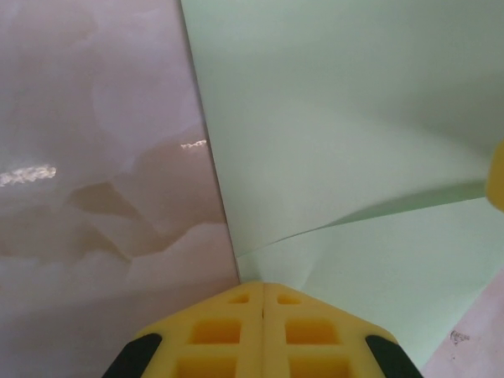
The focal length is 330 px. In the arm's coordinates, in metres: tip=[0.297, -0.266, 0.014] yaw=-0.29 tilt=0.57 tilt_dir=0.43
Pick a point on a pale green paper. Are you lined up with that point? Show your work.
Pale green paper: pixel (409, 270)
Spot straight below the gripper: (260, 296)
Offset right in the picture ~ 0.059 m
Offset up in the picture ~ -0.001 m
Picture right, in the arm's axes = (cos(yaw), sin(yaw)) = (cos(-0.29), sin(-0.29)) = (0.958, -0.286)
Picture up, in the arm's axes = (-sin(yaw), cos(yaw)) = (0.286, 0.958)
Move = offset right * picture right + offset up * picture up = 0.059 * (0.958, -0.286) + (-0.001) * (0.286, 0.958) = (0.056, -0.018) m
New position = tip + move = (0.297, -0.266) + (0.056, -0.018) = (0.353, -0.284) m
Length of the move = sqrt(0.056**2 + (-0.018)**2) = 0.059 m
Lined up (within 0.02 m)? 0.059 >= 0.02, so no
